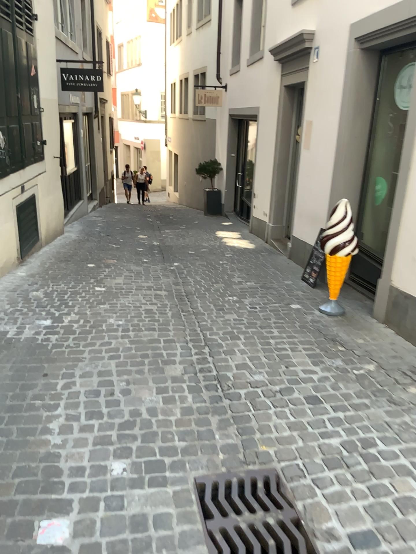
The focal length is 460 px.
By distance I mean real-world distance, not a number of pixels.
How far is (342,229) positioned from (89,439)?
99.7 inches

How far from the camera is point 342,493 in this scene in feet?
6.15

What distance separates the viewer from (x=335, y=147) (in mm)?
4469

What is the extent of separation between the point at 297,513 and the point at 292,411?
0.65 metres

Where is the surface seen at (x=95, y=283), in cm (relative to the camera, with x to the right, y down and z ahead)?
(-114, 8, 464)

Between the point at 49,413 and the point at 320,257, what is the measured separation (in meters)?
3.27

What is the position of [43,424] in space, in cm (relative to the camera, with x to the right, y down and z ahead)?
(-81, 73, 226)

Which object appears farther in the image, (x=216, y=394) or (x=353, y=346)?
(x=353, y=346)

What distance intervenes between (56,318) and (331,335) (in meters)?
2.10

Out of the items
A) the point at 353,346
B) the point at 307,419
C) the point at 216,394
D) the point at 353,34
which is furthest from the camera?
the point at 353,34

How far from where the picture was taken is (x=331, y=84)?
184 inches

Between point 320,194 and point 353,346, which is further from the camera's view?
point 320,194

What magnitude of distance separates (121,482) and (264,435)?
714mm

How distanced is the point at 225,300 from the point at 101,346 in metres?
1.42

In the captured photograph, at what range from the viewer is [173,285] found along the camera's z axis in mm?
4660

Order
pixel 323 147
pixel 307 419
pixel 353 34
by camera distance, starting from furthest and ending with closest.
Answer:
1. pixel 323 147
2. pixel 353 34
3. pixel 307 419

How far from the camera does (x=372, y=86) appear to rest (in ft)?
14.4

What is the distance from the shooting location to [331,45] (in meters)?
4.65

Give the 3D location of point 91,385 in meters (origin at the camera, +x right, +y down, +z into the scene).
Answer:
(-0.67, 0.62, 2.62)

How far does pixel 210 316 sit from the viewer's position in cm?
378

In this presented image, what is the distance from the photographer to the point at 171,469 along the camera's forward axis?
200 cm

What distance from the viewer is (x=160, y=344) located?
10.4 ft

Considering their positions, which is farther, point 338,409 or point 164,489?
point 338,409
